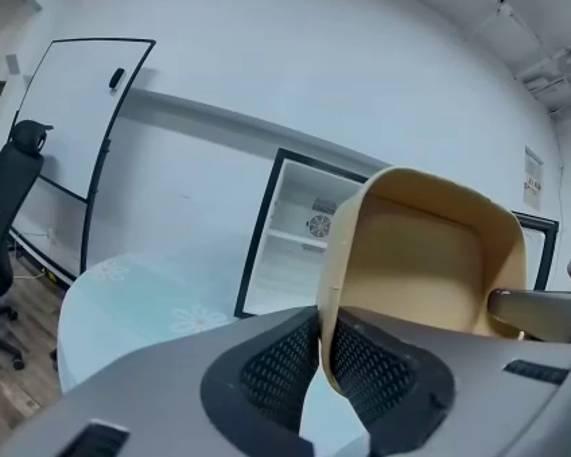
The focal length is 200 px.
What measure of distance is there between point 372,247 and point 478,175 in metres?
1.48

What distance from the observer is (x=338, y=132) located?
3.044 ft

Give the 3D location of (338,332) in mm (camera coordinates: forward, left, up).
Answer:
(96, -25, -53)

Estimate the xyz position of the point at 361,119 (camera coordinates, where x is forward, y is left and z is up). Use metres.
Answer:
(0.916, -0.384, 0.574)

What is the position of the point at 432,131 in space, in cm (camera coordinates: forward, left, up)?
(91.1, -85.8, 56.9)

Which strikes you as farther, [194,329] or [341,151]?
[341,151]

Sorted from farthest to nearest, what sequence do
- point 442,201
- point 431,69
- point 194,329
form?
point 431,69 → point 194,329 → point 442,201

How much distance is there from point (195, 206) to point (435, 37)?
2.01 meters

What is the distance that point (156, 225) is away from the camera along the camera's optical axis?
3.612ft

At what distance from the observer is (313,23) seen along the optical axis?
2.808 ft

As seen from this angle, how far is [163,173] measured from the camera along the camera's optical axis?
1.09 m

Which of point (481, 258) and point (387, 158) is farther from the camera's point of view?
point (387, 158)

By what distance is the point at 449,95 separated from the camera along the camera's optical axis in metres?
0.88

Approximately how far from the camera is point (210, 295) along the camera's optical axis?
67.9cm

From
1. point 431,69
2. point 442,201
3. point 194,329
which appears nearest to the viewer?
point 442,201

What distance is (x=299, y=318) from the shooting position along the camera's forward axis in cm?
9.9

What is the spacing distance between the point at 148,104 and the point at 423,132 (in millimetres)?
1635

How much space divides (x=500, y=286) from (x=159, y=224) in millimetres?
1328

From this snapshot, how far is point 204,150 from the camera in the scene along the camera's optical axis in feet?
3.55

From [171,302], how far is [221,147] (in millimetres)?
834

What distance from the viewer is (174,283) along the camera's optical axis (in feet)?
2.22

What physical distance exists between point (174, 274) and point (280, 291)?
401 millimetres
